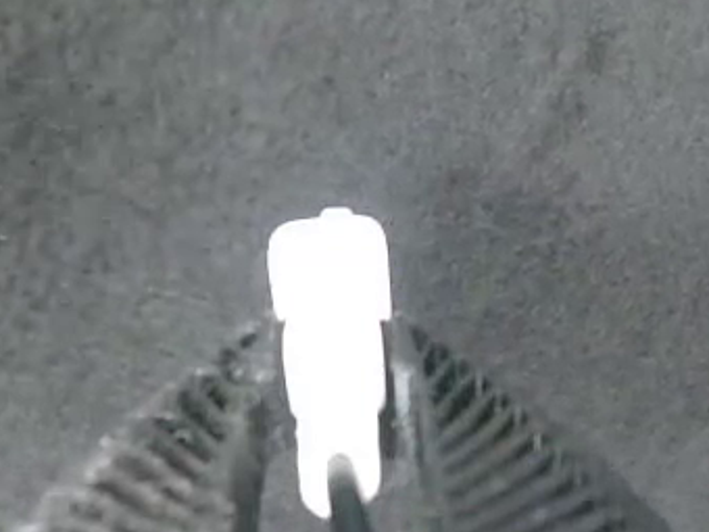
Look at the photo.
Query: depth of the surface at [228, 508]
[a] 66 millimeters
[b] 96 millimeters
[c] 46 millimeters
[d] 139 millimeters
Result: [b] 96 millimeters
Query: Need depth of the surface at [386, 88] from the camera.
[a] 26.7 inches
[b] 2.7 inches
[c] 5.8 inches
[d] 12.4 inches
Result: [c] 5.8 inches
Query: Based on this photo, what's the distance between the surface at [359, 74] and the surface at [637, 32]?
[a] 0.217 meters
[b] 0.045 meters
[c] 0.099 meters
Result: [b] 0.045 meters
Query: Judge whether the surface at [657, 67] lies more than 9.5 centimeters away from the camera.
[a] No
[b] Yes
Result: [b] Yes
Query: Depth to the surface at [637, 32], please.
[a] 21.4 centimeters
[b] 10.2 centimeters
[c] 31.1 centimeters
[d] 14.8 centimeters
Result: [d] 14.8 centimeters
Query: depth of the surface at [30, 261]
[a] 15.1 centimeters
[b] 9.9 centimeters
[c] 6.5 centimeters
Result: [a] 15.1 centimeters
